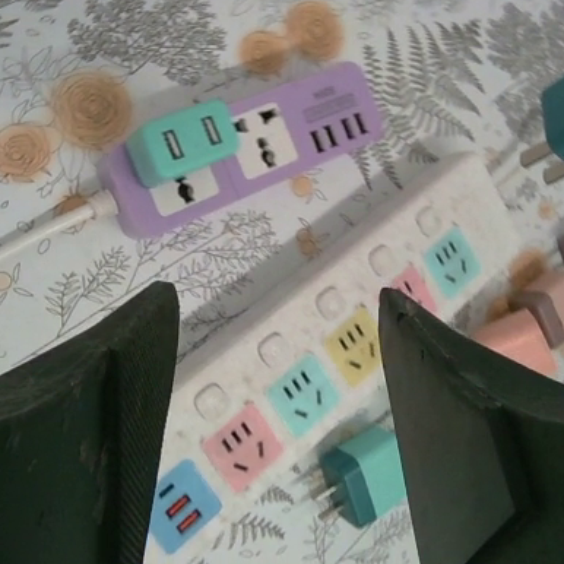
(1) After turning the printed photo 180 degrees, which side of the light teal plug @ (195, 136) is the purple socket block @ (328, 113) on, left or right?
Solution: left
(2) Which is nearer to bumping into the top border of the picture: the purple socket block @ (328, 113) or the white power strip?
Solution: the purple socket block
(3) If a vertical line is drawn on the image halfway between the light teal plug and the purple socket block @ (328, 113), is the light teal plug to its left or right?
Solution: left
